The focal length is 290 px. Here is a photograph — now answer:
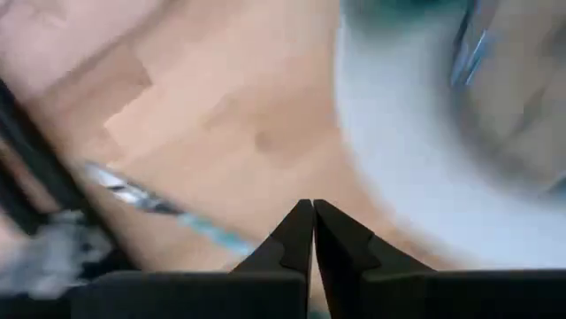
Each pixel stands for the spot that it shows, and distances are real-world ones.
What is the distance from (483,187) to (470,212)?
25 millimetres

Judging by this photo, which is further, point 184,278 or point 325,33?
point 325,33

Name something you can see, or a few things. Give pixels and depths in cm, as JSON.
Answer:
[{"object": "round white woven placemat", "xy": [399, 151], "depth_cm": 25.1}]

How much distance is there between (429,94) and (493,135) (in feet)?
0.20

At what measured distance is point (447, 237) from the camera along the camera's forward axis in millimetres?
263

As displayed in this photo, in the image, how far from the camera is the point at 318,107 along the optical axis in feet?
0.82

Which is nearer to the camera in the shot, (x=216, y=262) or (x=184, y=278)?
(x=184, y=278)

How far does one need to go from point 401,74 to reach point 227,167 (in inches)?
6.78

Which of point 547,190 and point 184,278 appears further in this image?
point 547,190

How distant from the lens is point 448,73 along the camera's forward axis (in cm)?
22.8

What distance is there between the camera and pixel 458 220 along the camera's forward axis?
259 mm

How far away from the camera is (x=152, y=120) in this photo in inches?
10.30

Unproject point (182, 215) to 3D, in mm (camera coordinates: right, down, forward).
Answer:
(-100, 52, 278)

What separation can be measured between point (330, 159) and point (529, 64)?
173 mm

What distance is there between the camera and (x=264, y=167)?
0.26 metres

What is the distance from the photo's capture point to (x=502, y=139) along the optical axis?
0.23m

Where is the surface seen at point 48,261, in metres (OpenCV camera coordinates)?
(-0.202, 0.085, 0.241)

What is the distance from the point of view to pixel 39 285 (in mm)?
210
